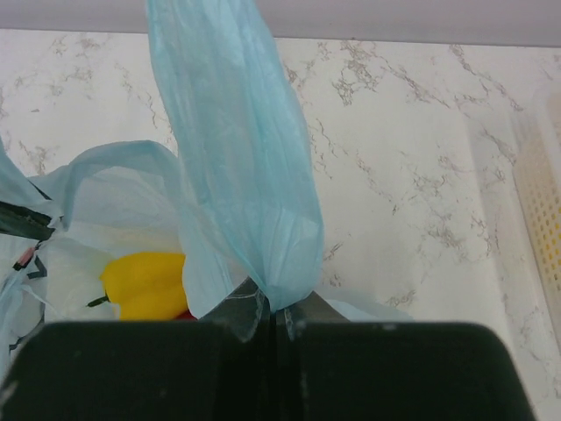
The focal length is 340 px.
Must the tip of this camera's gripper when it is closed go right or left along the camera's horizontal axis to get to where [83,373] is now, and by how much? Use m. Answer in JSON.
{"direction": "left", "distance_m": 0.016}

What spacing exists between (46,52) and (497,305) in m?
0.722

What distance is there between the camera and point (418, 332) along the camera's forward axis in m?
0.033

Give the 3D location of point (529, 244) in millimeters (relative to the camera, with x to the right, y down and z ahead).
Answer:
(285, 37, 385)

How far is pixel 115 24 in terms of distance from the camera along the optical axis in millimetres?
566

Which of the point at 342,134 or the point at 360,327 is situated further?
the point at 342,134

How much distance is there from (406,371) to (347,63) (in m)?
0.549

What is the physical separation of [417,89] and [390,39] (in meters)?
0.117

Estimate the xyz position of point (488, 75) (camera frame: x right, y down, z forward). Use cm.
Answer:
(31.0, -20.0, 50.1)

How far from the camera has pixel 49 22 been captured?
58.0 centimetres

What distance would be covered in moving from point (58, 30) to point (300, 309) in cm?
71.0

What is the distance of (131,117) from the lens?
479mm

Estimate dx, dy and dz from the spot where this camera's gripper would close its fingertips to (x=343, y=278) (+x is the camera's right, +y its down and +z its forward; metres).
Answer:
(0.072, 0.052, 0.224)

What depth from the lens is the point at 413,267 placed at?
377 mm

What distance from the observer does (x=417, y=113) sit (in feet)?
1.547

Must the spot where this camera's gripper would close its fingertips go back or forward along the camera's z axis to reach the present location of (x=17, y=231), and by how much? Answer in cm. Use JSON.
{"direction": "back", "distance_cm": 2.3}

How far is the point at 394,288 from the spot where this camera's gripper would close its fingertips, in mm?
259

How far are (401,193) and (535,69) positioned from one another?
31.1 cm

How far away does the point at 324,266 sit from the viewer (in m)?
0.379

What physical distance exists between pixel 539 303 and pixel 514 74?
34.0cm

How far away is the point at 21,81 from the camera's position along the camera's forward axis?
1.691ft

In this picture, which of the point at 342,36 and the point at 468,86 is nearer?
the point at 468,86

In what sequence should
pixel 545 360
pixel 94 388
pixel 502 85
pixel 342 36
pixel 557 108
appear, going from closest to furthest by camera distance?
pixel 94 388, pixel 545 360, pixel 557 108, pixel 502 85, pixel 342 36

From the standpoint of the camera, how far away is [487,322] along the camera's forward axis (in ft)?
1.145

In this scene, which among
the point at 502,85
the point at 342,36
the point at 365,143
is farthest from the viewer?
the point at 342,36

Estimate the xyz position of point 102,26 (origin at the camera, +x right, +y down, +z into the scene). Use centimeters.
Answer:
(-29.6, -31.0, 56.9)

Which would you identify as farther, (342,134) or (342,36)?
(342,36)
